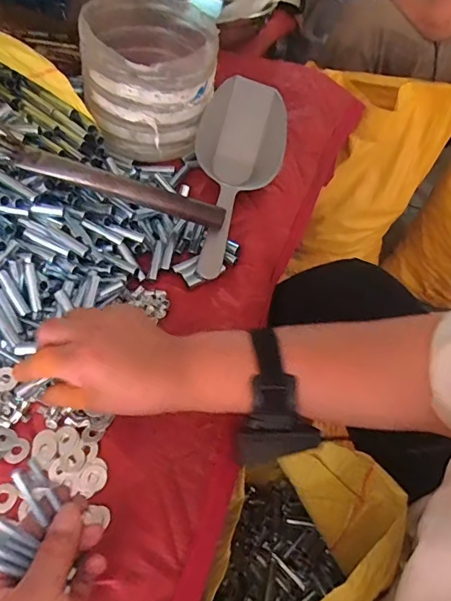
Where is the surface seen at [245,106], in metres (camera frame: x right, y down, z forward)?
(0.026, -0.255, 0.600)

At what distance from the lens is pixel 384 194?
2.820 ft

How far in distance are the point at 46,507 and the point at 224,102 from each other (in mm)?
491

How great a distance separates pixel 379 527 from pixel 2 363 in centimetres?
39.2

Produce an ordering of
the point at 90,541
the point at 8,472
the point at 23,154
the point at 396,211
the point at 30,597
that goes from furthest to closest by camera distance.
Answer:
the point at 396,211
the point at 23,154
the point at 8,472
the point at 90,541
the point at 30,597

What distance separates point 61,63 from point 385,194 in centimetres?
60.2

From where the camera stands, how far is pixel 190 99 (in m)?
0.521

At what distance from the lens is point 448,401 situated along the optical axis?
32.9cm

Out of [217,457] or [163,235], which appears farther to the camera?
[163,235]

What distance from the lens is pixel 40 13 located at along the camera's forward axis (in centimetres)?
75.8

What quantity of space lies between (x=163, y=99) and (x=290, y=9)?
1.657 feet

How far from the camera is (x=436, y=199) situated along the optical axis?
0.970 m

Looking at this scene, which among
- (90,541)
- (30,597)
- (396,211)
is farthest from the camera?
(396,211)

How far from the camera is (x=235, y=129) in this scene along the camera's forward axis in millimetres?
596

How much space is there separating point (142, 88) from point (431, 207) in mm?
724

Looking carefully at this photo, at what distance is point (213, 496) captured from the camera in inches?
15.93

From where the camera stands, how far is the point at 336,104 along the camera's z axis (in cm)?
70.5

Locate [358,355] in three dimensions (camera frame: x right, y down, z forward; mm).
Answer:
(102, 42, 359)

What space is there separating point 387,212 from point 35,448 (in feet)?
2.359

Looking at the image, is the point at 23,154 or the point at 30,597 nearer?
the point at 30,597

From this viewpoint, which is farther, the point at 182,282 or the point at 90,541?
the point at 182,282

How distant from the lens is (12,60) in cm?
49.0

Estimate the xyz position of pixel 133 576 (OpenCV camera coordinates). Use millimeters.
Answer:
(-67, 201, 355)
